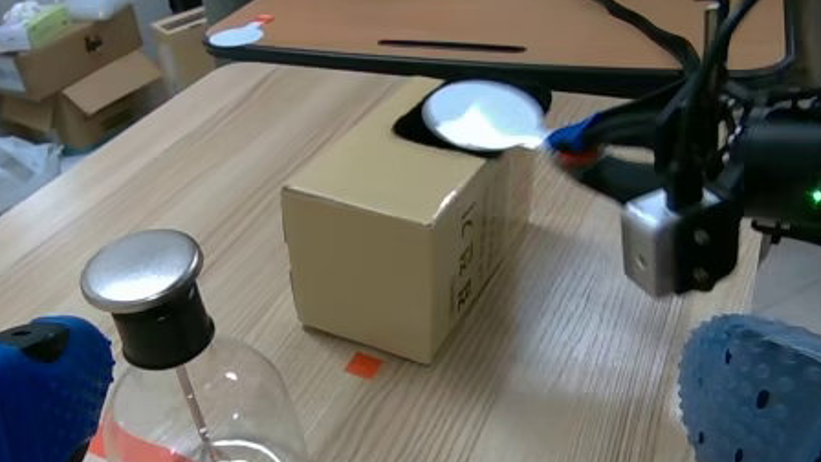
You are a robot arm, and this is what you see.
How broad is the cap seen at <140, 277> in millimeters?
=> 40 mm
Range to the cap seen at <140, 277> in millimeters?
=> 282 mm
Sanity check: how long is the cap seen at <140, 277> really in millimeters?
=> 57 mm
